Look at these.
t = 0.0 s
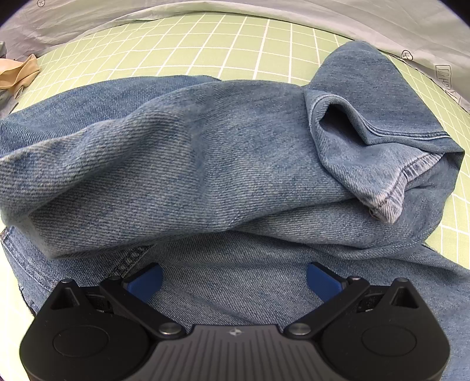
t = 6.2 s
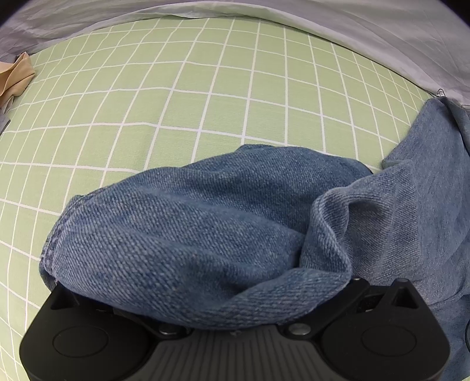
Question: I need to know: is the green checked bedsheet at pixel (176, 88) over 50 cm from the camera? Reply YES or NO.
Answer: NO.

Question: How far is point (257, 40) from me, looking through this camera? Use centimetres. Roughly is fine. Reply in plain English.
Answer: Depth: 26 cm.

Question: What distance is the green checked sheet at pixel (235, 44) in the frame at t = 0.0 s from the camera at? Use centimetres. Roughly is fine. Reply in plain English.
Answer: Roughly 26 cm.

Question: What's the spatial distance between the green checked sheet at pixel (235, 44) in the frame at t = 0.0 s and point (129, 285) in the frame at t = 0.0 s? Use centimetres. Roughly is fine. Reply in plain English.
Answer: Somewhere around 34 cm.

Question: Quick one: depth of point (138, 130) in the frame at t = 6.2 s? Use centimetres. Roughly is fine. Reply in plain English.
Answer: Approximately 22 cm.

